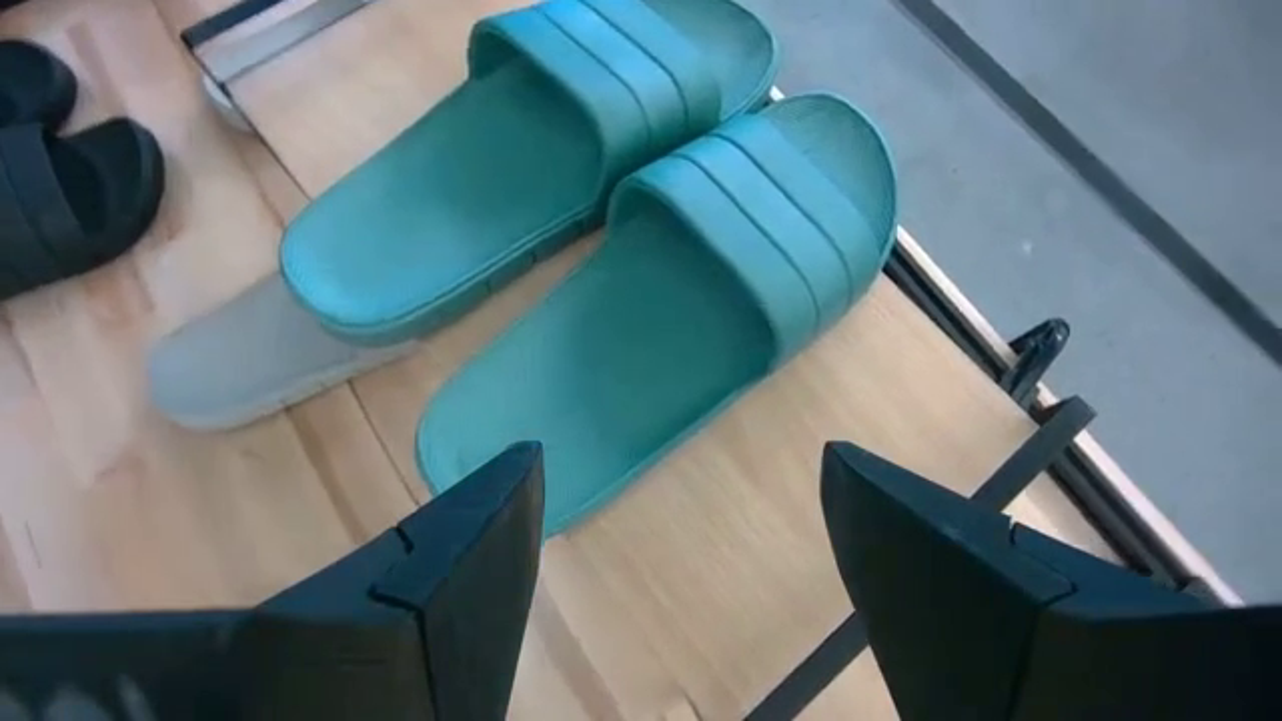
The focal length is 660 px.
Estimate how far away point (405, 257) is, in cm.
28.6
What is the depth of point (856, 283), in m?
0.272
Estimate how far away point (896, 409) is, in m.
0.298
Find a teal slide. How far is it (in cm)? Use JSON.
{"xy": [736, 261], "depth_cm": 24.5}
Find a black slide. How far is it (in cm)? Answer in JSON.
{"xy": [83, 181], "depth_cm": 45.5}
